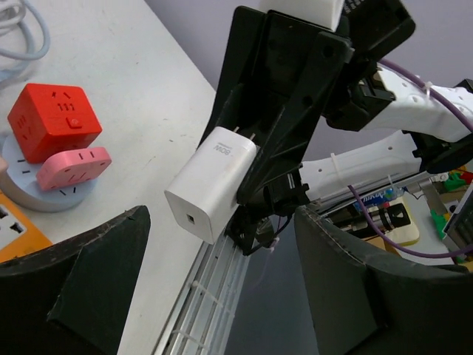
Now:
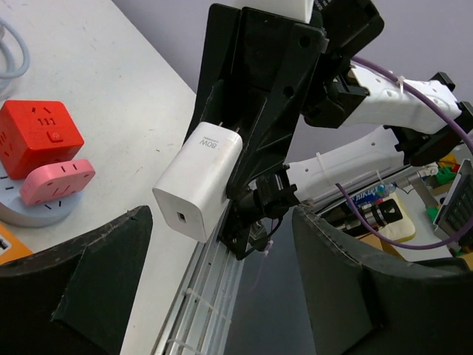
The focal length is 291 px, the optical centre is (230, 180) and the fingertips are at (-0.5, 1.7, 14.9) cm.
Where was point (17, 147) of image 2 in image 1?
[36, 131]
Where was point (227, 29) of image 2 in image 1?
[250, 33]
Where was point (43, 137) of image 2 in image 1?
[63, 123]
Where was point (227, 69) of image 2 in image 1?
[247, 72]
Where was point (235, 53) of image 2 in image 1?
[257, 57]
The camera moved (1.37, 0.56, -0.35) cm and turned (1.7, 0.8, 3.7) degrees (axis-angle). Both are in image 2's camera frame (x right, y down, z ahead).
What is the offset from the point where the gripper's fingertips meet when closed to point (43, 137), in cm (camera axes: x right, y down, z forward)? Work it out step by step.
In image 1: (63, 123)
Lens distortion: small
Without the rotation = (63, 123) rotated by (-1.7, -0.8, -3.7) degrees = (55, 143)
Parallax in x = 55 − 43 = 12 px
Pixels from centre = 55 − 230 = -175 px
Depth = (focal length × move right − pixels from centre × move ahead) / parallax = (291 × 1.37 − (-175) × (-0.35)) / 12 = (398.67 − 61.25) / 12 = 337.42 / 12 = 28.1 cm
Right of the camera ≈ -18.3 cm
Down from the camera ≈ -4.1 cm
From the fingertips = (right, down, depth) − fingertips = (-18.3, -4.1, 28.1) − (-0.5, 1.7, 14.9) = (-17.8, -5.8, 13.2) cm
Between the fingers? no
